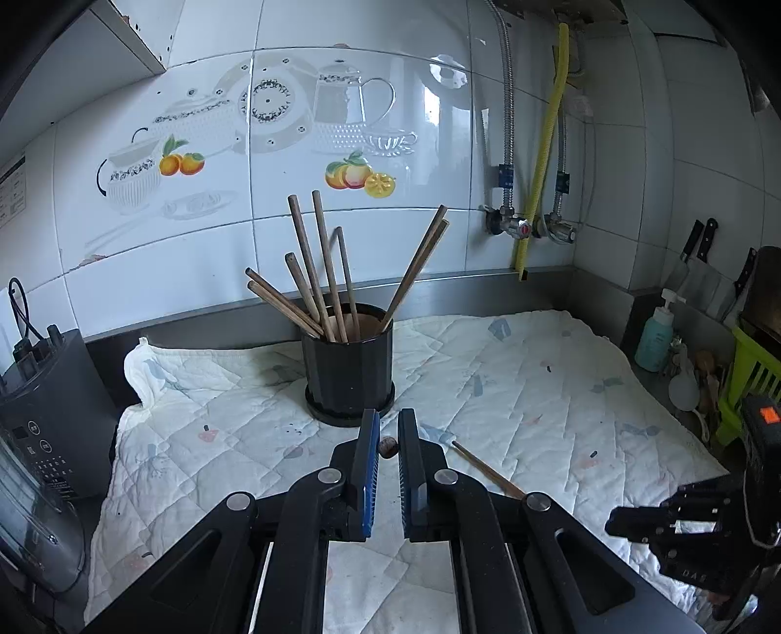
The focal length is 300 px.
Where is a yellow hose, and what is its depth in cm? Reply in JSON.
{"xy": [532, 212], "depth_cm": 46.5}
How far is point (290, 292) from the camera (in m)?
0.398
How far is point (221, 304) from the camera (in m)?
0.365
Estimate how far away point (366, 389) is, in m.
0.322
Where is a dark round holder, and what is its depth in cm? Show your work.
Location: (348, 377)
Endpoints: (305, 366), (391, 364)
Size in the image = sqrt((391 - 305)**2 + (366 - 364)**2) = 86 px
Physical size ~ 9.5 cm
Distance = focal length * physical size / size in the image = 300 * 9.5 / 86 = 33.1 cm
